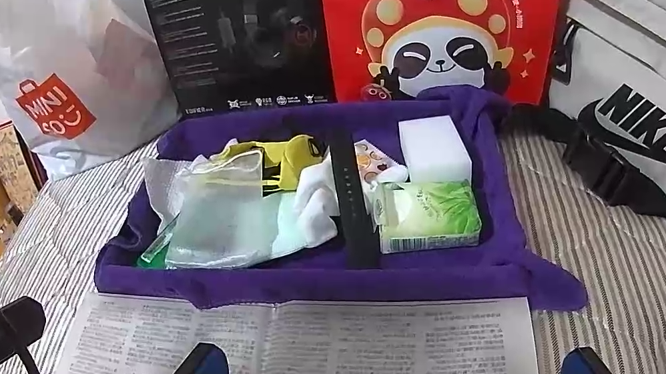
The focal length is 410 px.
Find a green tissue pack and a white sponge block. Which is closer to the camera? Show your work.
Green tissue pack: pixel (430, 217), depth ≈ 29.7 cm
White sponge block: pixel (434, 147), depth ≈ 34.3 cm
Compare the depths: 29.7 < 34.3
Closer to the camera: green tissue pack
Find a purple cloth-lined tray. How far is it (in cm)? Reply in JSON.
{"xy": [313, 287], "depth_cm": 26.7}
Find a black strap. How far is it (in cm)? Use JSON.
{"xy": [354, 207], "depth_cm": 31.7}
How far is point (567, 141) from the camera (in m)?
0.393
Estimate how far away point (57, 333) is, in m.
0.273
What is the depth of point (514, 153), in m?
0.393
